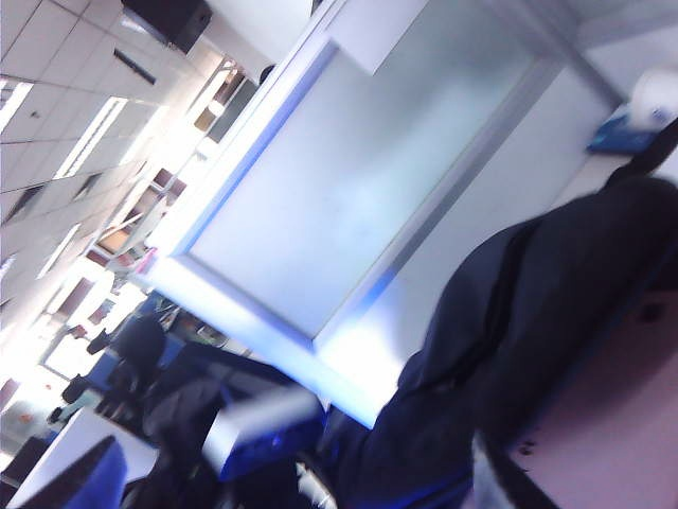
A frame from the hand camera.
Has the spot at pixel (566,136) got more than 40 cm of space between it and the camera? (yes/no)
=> Yes.
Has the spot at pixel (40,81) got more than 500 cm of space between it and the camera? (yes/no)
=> No.
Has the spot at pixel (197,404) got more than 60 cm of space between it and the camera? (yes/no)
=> No.
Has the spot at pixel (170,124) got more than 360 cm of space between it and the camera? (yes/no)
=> Yes.
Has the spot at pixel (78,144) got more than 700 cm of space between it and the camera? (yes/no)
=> No.
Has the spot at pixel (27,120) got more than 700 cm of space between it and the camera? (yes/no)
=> No.
